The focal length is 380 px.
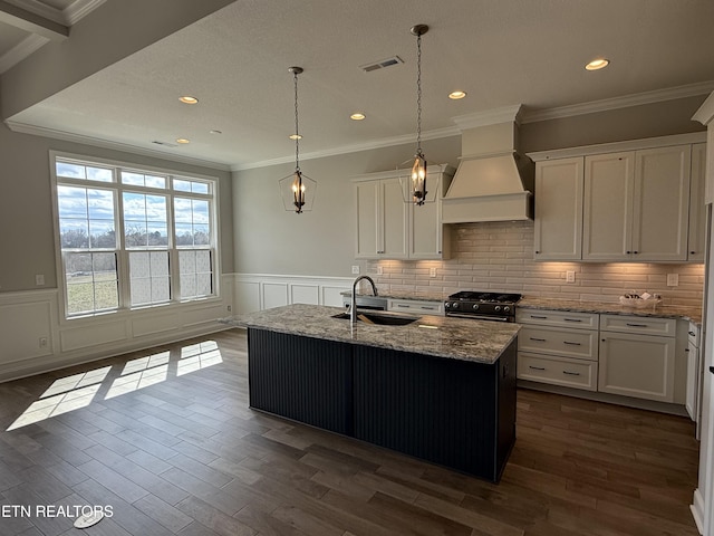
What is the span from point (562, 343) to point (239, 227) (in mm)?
5566

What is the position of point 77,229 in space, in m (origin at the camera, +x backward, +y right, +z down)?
(-5.09, -3.71, -0.51)

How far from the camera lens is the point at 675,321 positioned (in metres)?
3.29

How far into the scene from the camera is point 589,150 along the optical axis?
3.74m

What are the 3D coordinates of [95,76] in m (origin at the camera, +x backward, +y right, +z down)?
(-3.18, -2.17, -1.59)

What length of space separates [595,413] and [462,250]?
220 cm

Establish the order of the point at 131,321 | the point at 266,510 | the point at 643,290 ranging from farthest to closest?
the point at 131,321 > the point at 643,290 > the point at 266,510

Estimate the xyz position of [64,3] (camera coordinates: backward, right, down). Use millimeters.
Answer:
(-3148, -2405, -2167)

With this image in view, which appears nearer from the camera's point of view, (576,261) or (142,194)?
(576,261)

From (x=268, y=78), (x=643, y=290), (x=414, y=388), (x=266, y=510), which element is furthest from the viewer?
(x=643, y=290)

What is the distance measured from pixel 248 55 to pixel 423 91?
5.22 feet

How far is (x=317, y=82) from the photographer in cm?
331

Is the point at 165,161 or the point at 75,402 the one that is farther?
the point at 165,161

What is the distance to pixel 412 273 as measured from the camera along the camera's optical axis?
5188 mm

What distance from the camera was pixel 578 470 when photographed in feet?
8.49

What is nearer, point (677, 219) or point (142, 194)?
point (677, 219)

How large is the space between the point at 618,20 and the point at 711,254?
1560mm

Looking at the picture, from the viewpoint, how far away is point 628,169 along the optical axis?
3594 millimetres

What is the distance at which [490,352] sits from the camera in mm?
2143

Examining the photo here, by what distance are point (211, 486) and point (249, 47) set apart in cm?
297

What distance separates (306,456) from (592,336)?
2821mm

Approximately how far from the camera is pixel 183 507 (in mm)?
2258

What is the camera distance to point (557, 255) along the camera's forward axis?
3992mm
